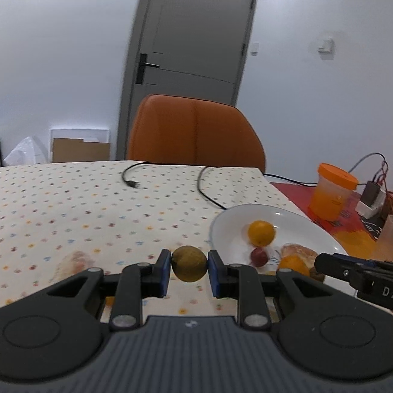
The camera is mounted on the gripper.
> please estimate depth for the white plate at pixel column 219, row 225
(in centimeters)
28.2
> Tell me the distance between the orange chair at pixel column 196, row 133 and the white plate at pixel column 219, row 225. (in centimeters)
47.3
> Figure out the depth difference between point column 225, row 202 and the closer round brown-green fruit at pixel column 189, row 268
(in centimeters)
27.5
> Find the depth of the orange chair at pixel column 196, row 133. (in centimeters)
69.1
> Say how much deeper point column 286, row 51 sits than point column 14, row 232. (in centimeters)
87.0
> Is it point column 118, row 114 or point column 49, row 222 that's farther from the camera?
point column 118, row 114
